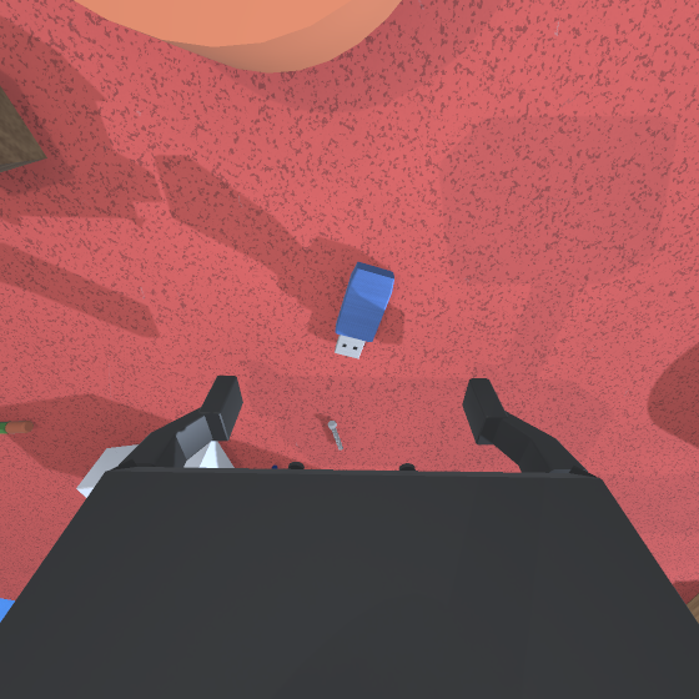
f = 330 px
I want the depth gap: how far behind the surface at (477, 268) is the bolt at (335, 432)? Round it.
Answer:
2 inches.
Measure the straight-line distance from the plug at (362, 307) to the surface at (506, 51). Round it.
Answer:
4 inches.
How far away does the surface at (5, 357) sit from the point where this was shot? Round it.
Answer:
7 inches.
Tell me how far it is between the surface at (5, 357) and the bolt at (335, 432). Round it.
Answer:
7 inches.
